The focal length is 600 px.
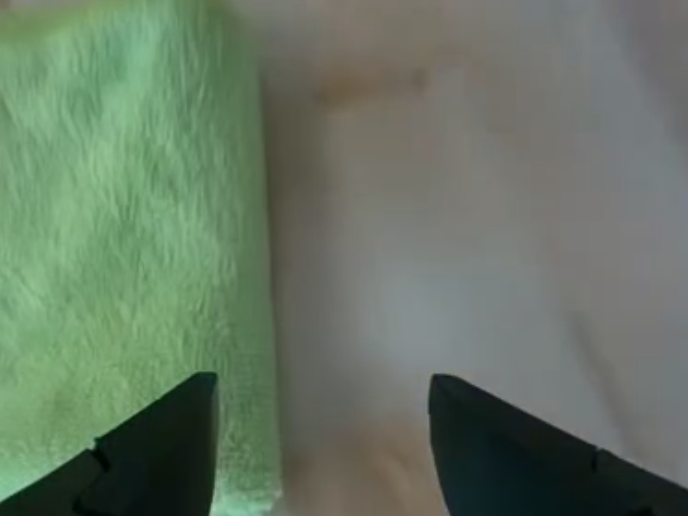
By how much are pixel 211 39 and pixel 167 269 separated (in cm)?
6.9

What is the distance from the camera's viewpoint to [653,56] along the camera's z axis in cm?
18.7

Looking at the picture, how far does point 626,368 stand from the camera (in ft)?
0.54

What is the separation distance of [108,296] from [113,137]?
4.7cm

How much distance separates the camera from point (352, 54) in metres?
0.19

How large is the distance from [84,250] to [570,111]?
0.481 feet

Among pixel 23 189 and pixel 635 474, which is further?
pixel 23 189

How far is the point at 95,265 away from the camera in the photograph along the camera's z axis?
166mm

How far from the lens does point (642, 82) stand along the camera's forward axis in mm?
185

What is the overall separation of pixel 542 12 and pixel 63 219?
0.16 metres

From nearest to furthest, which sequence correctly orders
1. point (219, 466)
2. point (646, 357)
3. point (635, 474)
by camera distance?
point (635, 474) < point (219, 466) < point (646, 357)

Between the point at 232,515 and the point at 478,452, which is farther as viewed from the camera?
the point at 232,515

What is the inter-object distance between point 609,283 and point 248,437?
0.10 meters

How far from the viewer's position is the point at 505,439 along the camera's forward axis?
0.08 meters

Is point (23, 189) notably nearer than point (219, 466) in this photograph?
No

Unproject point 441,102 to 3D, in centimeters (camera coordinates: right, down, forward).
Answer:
(2.8, -4.6, 18.6)

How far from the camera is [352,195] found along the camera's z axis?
0.590ft

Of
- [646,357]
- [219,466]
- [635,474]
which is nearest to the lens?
[635,474]

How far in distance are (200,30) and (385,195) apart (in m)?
0.07

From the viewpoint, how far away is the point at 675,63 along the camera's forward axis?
0.19 meters

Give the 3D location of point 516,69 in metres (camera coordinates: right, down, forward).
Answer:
(0.050, -0.056, 0.188)

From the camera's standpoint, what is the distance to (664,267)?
0.17 metres

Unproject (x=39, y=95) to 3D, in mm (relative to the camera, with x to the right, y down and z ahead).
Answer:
(-95, -51, 180)
